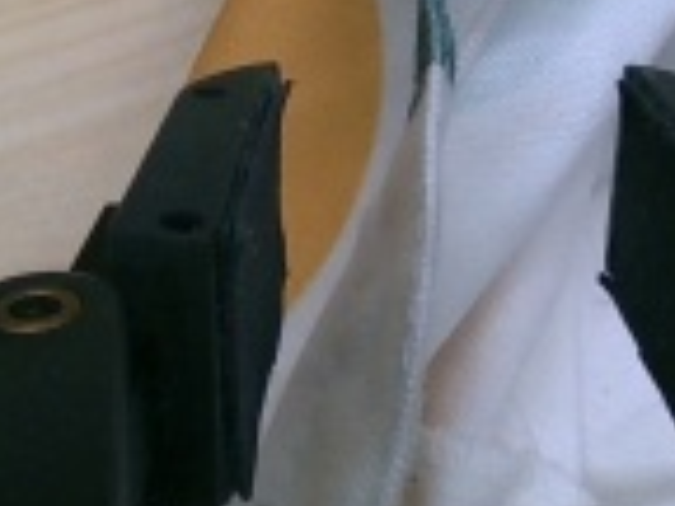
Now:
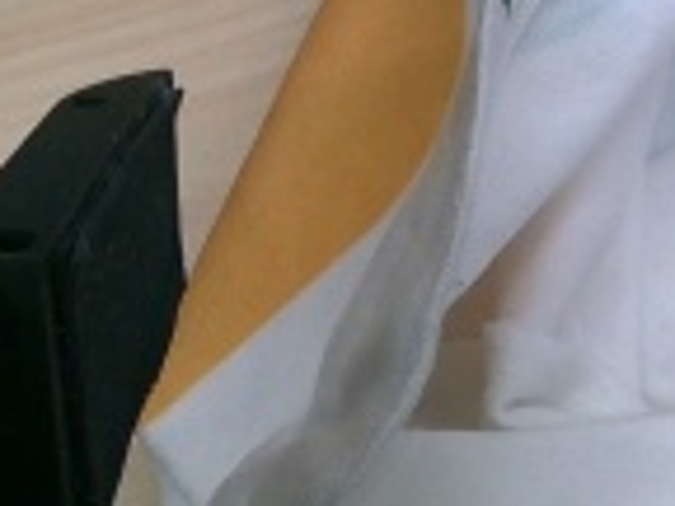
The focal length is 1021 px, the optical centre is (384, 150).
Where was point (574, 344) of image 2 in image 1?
[516, 441]
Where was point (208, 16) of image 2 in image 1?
[69, 34]
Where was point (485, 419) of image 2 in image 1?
out of view
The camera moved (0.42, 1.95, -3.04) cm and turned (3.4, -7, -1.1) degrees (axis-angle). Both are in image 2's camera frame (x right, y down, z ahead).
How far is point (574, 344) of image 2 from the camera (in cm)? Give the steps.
In image 1: (516, 441)
Lens distortion: small
With the camera's turn undone = (516, 441) rotated by (-3.4, 7, 1.1) degrees = (643, 519)
Shift in y = 519 - 344 = 175 px
Pixels from centre = 519 - 150 = 369 px
Depth = (focal length * move down - pixels from centre * move ahead) / shift = (1021 * 1.95 - 369 * (-3.04)) / 175 = (1990.95 - (-1121.76)) / 175 = 3112.71 / 175 = 17.8 cm
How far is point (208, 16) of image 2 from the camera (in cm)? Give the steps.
In image 1: (69, 34)
Lens distortion: small
With the camera's turn undone = (69, 34) rotated by (-3.4, 7, 1.1) degrees = (204, 93)
Shift in y = 93 - 16 = 77 px
Pixels from centre = 93 - 150 = -57 px
Depth = (focal length * move down - pixels from centre * move ahead) / shift = (1021 * 1.95 - (-57) * (-3.04)) / 77 = (1990.95 - 173.28) / 77 = 1817.67 / 77 = 23.6 cm
